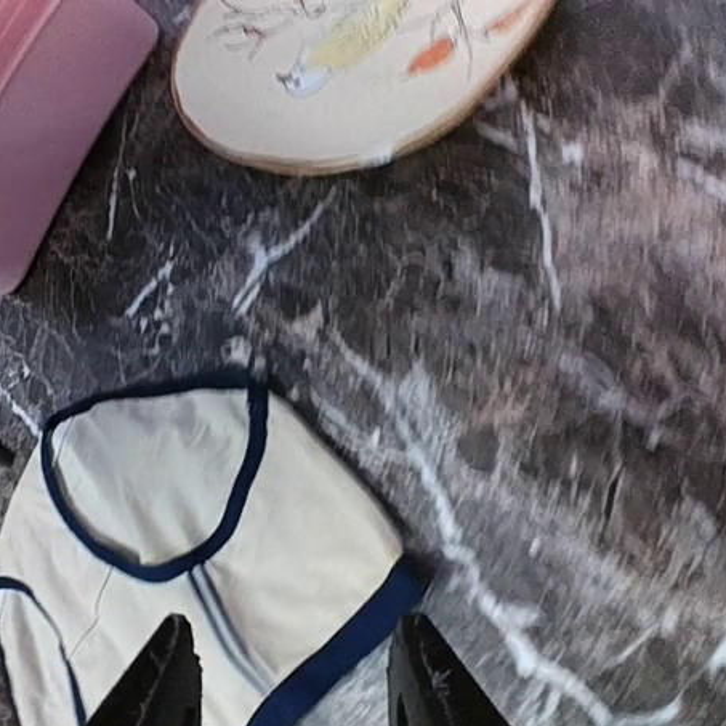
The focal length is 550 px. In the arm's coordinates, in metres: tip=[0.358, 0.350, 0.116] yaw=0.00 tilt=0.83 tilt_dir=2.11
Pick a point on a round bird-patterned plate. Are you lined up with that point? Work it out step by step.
Round bird-patterned plate: at (294, 87)
Spot straight below the gripper: (293, 662)
Offset right in the picture ≈ -0.043 m
Offset up in the picture ≈ 0.219 m
Picture right, in the arm's axes = (cos(yaw), sin(yaw)) = (cos(0.00), sin(0.00)) = (1.000, 0.000)
Picture up, in the arm's axes = (-sin(yaw), cos(yaw)) = (0.000, 1.000)
Move = offset right × picture right + offset up × picture up = -0.043 × (1.000, 0.000) + 0.219 × (0.000, 1.000) = (-0.043, 0.219) m
Goal = tip + move = (0.358, 0.350) + (-0.043, 0.219) = (0.315, 0.569) m
Distance to move = √((-0.043)² + 0.219²) = 0.223 m
Lined up (within 0.02 m)? 0.223 ≥ 0.02, so no
